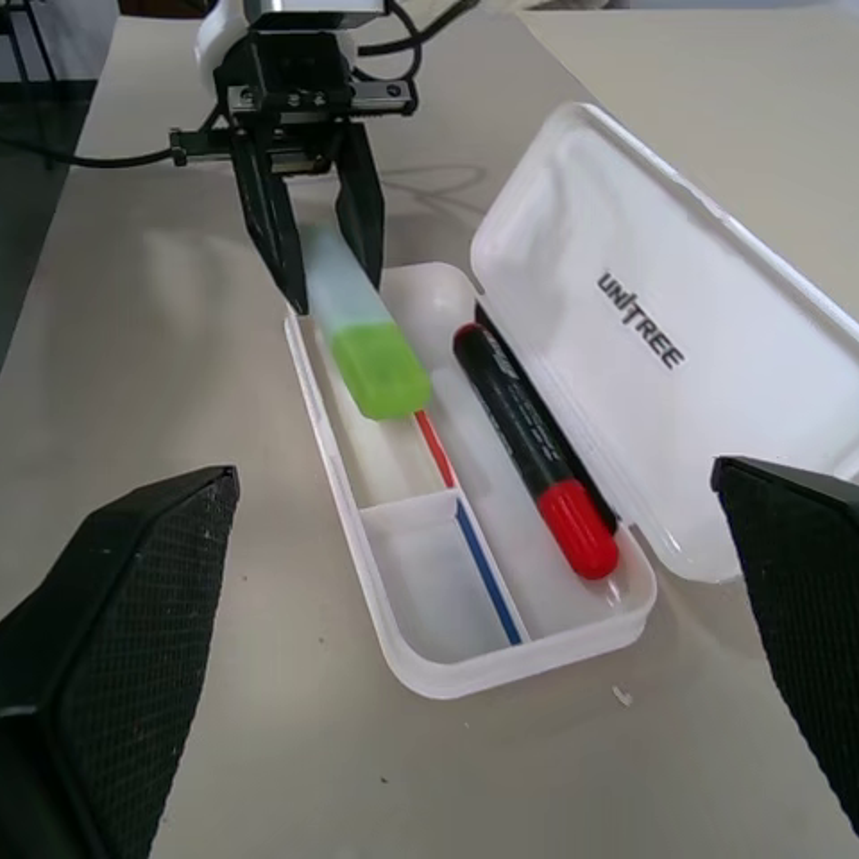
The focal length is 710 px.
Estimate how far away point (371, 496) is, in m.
0.26
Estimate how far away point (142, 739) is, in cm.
6.8
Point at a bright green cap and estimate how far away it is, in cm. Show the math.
Position in the image: (380, 378)
Edges: (359, 325), (404, 415)
Apparent size = √((404 - 359)² + (415 - 325)²) = 101 px
True size ≈ 4.0 cm
Distance = focal length × true size / apparent size = 710 × 4.0 / 101 = 28.1 cm
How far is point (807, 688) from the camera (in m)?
0.08
